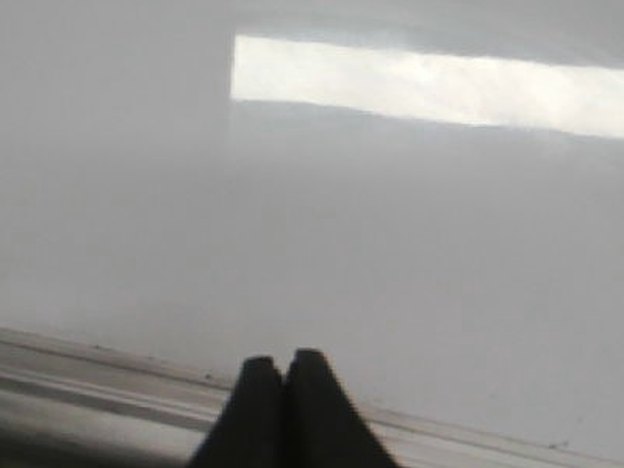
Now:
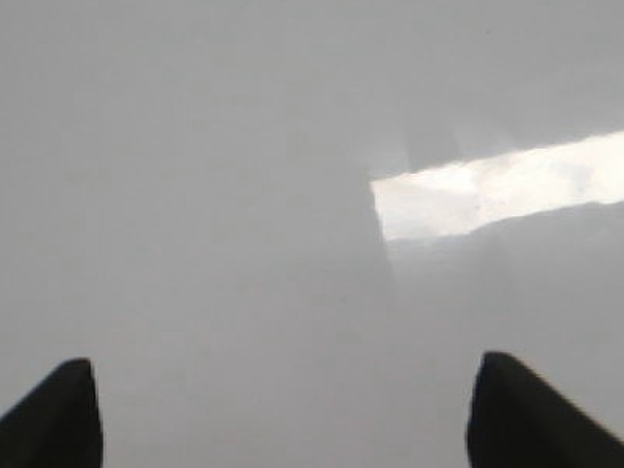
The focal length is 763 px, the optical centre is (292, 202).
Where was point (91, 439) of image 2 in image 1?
on the gripper
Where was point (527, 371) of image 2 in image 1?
on the gripper
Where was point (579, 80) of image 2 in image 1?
out of view
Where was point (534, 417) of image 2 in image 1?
on the gripper
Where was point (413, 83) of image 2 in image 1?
out of view
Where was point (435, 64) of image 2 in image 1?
out of view
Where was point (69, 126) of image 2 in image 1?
out of view
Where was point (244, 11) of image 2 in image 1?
out of view
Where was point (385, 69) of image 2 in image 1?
out of view
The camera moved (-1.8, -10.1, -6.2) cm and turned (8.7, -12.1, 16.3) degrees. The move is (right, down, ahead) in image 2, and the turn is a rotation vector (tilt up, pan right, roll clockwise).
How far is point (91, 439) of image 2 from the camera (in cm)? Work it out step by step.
In image 1: it moves with the camera, so can't triangulate
Estimated depth ≈ 10.7 cm
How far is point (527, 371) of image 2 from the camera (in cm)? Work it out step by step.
In image 1: it moves with the camera, so can't triangulate
Estimated depth ≈ 10.3 cm
